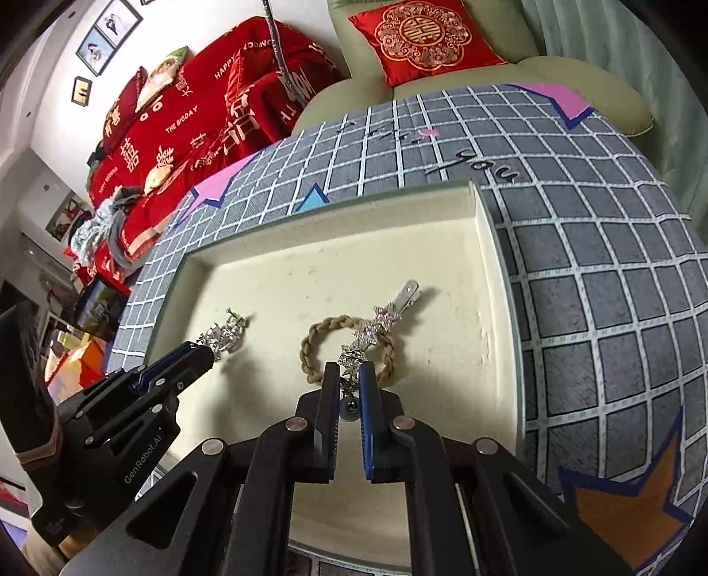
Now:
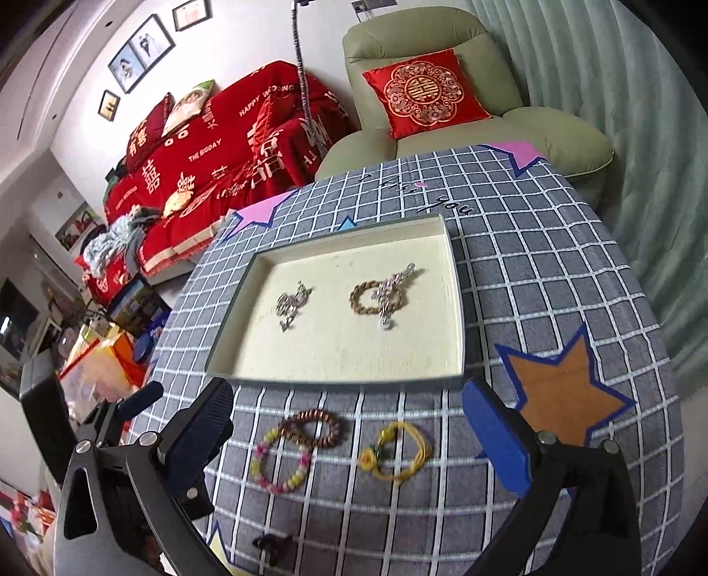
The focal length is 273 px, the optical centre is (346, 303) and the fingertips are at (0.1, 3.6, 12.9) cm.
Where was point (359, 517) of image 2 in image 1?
out of view
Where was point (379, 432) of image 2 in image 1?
out of view
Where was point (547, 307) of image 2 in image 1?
[645, 385]
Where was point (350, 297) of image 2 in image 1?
[302, 348]
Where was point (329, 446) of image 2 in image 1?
out of view
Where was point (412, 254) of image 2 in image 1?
[416, 255]
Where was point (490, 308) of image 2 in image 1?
[562, 388]
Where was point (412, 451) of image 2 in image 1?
out of view
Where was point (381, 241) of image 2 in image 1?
[364, 228]
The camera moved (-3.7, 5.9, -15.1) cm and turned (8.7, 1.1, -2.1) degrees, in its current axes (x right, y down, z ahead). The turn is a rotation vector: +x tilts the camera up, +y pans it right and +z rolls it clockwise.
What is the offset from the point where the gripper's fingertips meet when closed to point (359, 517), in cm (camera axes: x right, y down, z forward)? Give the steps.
Match in image 1: out of view, so can't triangulate
Depth by eye: about 17.6 cm
Right of the camera: about 1.0 cm
Down from the camera: about 17.8 cm
From the fingertips = (right, down, depth) - fingertips = (1.0, 17.8, 17.6) - (0.1, 3.6, 12.9) = (0.9, 14.2, 4.7) cm
Between the fingers? no
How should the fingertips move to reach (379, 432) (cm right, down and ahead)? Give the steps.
Match in image 1: out of view, so can't triangulate
Depth by eye: about 21.8 cm
Right of the camera: about 2.9 cm
Down from the camera: about 11.2 cm
From the fingertips = (right, down, depth) - fingertips = (2.9, 11.2, 21.8) - (0.1, 3.6, 12.9) = (2.8, 7.6, 8.9) cm
Between the fingers? no
